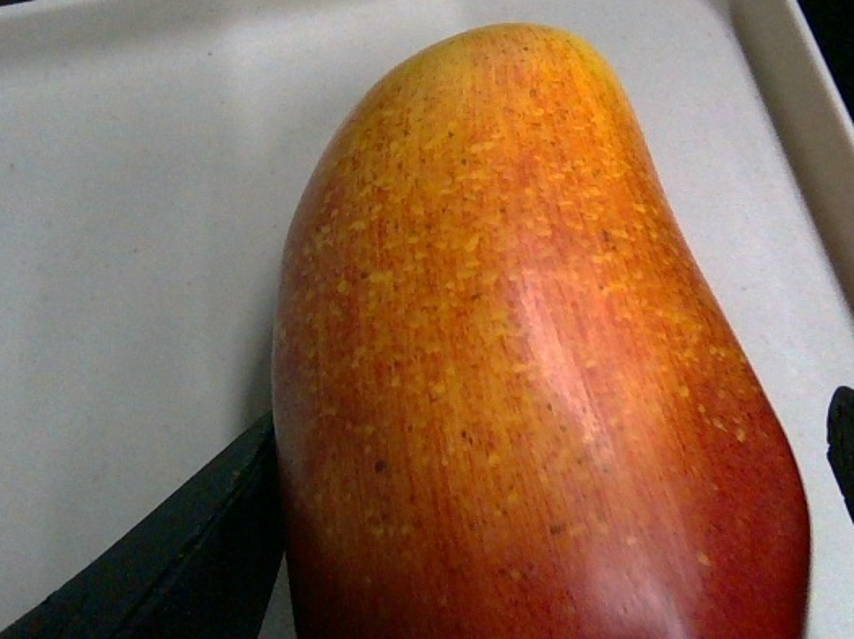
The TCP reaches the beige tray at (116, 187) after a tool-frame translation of 8 centimeters to the left, 2 centimeters up and 4 centimeters forward.
